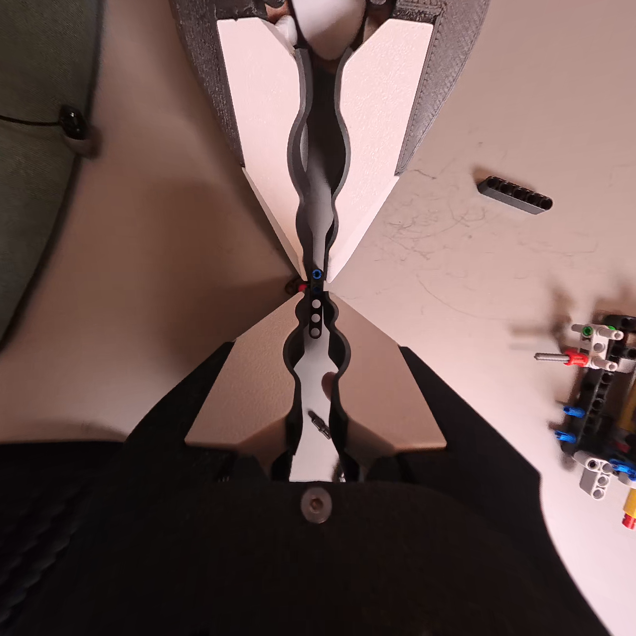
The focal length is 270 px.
the spot at 422,349 depth (from camera):
166 millimeters.
the spot at 556,435 to the spot at 278,61 straight line:
235 millimeters.
the spot at 309,396 / the spot at 53,205 distance:
193 millimeters.
the spot at 309,396 distance to camera:
171 millimeters.
measured depth of the spot at 53,205:
159 millimeters.
estimated depth of the spot at 568,332:
160 millimeters.
the spot at 556,435 or the spot at 278,61 farther away:
The spot at 556,435.
depth of the spot at 467,330:
163 millimeters.
